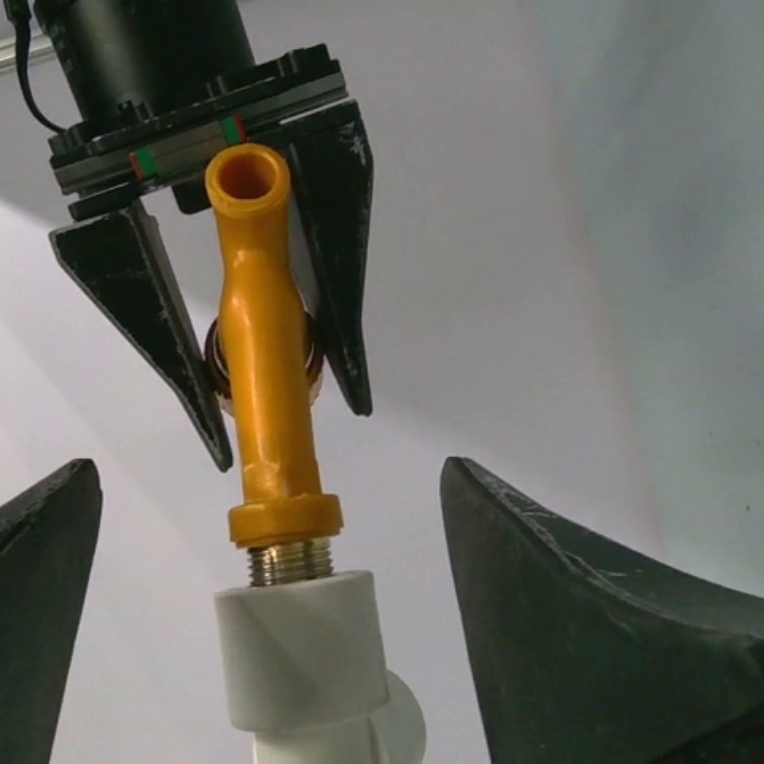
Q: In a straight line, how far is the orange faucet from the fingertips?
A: 0.028 m, roughly.
